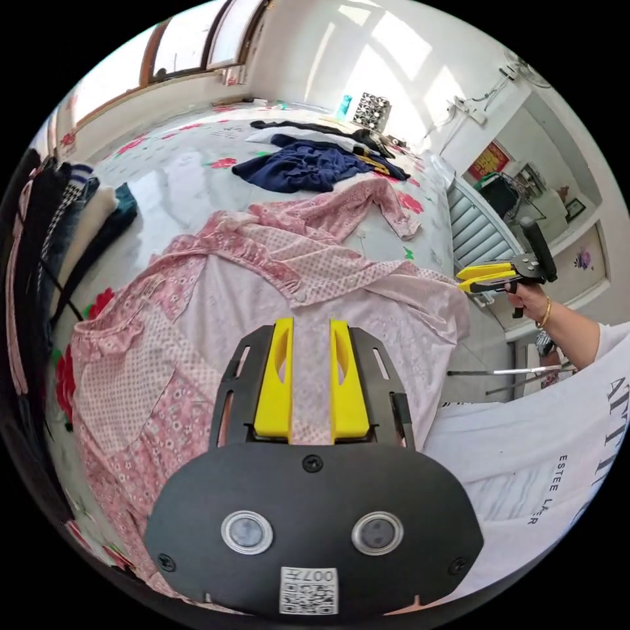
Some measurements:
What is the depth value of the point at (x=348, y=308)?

~288 mm

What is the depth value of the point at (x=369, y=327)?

~289 mm

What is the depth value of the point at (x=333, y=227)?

~360 mm

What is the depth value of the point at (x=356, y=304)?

~293 mm

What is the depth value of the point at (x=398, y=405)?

~71 mm

